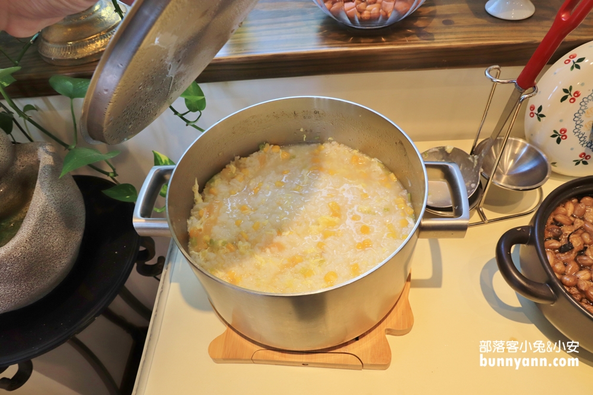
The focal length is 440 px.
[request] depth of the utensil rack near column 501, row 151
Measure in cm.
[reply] 49.6
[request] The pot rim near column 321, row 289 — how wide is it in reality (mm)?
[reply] 222
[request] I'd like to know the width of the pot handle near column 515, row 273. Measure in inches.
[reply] 1.8
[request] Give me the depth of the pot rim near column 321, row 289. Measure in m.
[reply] 0.348
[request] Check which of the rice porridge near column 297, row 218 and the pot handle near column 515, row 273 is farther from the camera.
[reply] rice porridge
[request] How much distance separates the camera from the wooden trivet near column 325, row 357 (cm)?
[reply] 45.1
